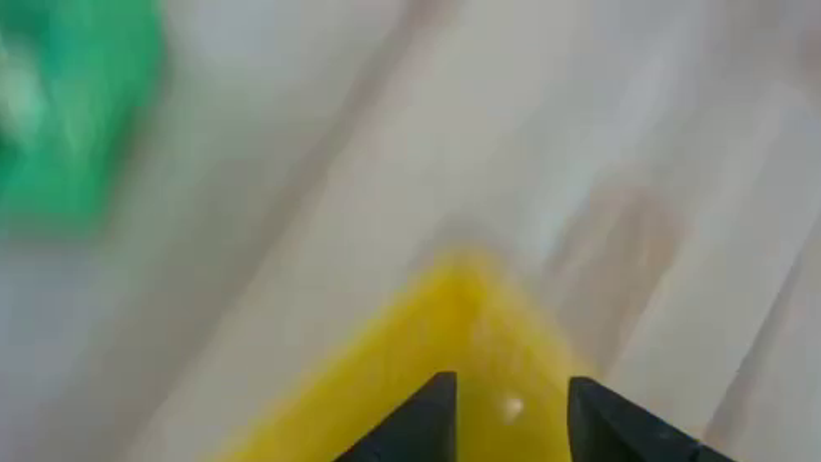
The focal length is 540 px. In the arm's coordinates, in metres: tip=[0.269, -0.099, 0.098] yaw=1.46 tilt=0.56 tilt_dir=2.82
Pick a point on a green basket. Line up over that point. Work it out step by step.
Green basket: pixel (37, 183)
Going straight down, the gripper lands at: (459, 404)
Offset right in the image: about -0.145 m
Offset up in the image: about 0.071 m
Image right, in the arm's axes = (cos(yaw), sin(yaw)) = (cos(1.46), sin(1.46)) = (0.111, 0.994)
Image up, in the arm's axes = (-sin(yaw), cos(yaw)) = (-0.994, 0.111)
Move = offset right * image right + offset up * image up = -0.145 * (0.111, 0.994) + 0.071 * (-0.994, 0.111) = (-0.087, -0.136) m
New position = tip + move = (0.269, -0.099) + (-0.087, -0.136) = (0.182, -0.235) m
Distance to move = sqrt((-0.087)^2 + (-0.136)^2) = 0.161 m
Lined up already (within 0.02 m)? 0.161 >= 0.02, so no
